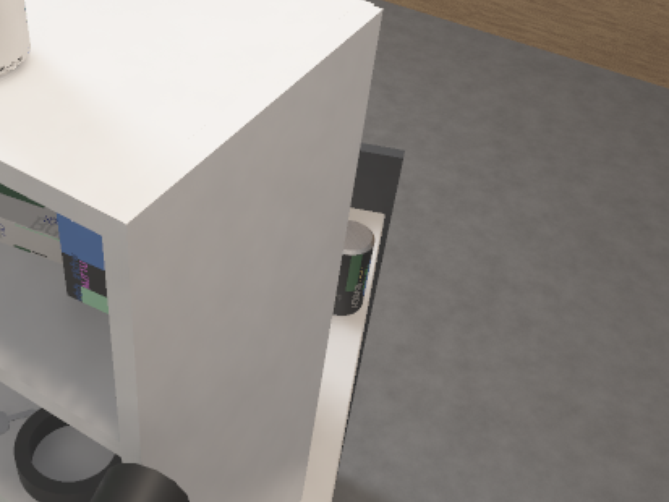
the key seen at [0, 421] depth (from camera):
31.1 in
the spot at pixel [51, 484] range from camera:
28.7 in
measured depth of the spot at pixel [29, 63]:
20.6 in
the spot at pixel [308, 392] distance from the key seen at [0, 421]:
11.2 in
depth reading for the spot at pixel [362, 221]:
54.5 in
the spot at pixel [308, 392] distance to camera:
33.5 in
